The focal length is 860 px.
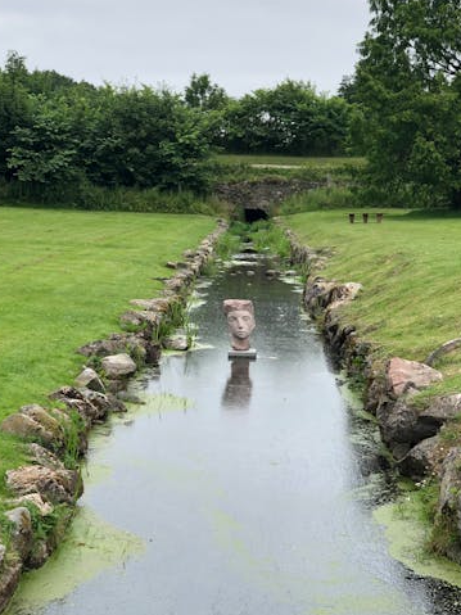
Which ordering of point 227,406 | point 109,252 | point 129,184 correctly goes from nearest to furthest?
1. point 227,406
2. point 109,252
3. point 129,184

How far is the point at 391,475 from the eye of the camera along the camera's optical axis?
10167mm

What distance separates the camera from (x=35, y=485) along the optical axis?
806 cm

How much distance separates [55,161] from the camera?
50.0 metres

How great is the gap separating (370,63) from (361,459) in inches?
1338

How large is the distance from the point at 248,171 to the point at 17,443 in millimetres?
50459

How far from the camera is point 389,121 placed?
38.2 m

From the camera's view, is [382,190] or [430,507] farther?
[382,190]

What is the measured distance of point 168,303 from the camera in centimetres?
1961

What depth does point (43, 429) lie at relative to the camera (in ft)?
31.5

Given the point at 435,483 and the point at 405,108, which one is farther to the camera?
the point at 405,108

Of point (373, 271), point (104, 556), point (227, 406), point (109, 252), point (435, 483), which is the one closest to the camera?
point (104, 556)

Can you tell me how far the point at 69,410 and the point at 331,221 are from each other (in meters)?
32.6

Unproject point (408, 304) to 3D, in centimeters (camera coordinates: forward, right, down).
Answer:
(1706, 354, -5)

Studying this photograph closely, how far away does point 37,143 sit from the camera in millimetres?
50747

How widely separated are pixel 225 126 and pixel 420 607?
6418 cm

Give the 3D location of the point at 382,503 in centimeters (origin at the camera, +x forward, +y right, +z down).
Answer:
(927, 163, 212)

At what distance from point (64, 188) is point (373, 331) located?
38.1 meters

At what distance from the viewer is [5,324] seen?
1504 cm

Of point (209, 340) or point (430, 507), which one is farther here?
point (209, 340)

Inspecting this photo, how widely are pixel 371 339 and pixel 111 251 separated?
14443 millimetres

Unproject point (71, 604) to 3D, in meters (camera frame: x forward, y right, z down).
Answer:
(6.87, -1.28, 2.38)

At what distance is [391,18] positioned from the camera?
4086 cm
